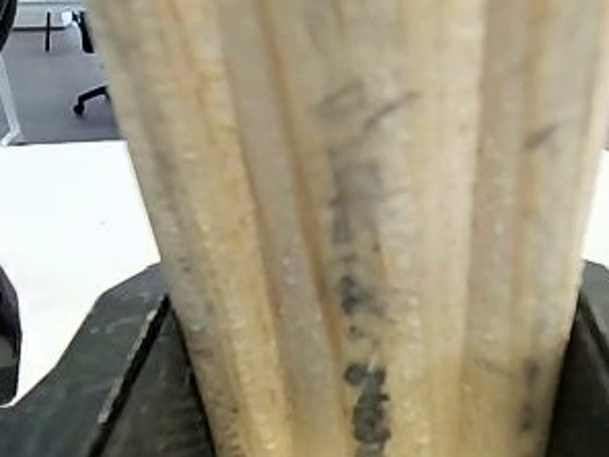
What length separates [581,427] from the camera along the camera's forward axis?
6.0 cm

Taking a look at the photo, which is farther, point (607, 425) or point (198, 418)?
point (198, 418)

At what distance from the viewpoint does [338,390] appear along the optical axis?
66 millimetres

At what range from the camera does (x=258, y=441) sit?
0.07m

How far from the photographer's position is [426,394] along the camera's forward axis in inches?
2.56

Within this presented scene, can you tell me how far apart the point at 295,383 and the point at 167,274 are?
0.02 metres

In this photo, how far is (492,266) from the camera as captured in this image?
0.198 feet

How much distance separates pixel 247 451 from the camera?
75 millimetres

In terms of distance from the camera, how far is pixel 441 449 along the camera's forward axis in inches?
2.71

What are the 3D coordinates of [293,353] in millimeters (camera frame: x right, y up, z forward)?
(-1, -13, 67)

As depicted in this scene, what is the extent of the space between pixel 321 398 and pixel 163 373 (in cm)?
1.6

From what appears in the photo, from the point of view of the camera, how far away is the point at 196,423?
0.241 feet

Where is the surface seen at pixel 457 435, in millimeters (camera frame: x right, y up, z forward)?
(17, -23, 69)

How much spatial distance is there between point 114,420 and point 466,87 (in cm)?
4.3

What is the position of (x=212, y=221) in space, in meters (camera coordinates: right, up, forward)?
(-0.009, 0.001, 0.063)

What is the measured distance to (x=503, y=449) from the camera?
0.230ft

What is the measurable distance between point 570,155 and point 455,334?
2.1 cm

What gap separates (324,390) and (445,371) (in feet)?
0.04

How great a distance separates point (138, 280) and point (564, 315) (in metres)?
0.05
